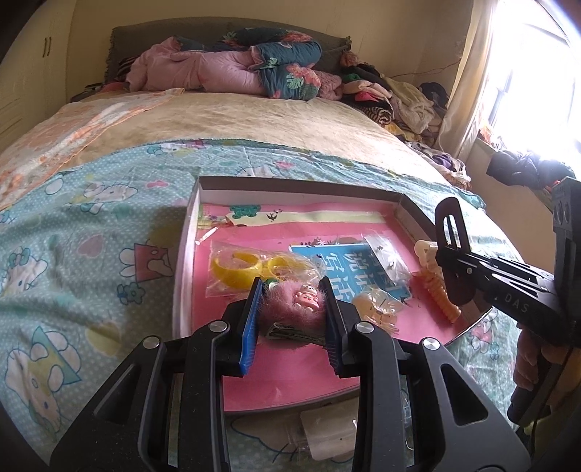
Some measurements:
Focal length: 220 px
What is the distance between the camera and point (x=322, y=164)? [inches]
The depth is 16.4 inches.
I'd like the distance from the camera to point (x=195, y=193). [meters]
It's 0.214 meters away.
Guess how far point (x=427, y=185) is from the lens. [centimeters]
It's roughly 49.6 centimeters from the lens.
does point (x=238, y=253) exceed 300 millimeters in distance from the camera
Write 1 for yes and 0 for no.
0
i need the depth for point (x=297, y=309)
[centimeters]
It's 9.1 centimeters away.
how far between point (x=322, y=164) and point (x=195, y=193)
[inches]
Just about 10.8 inches.
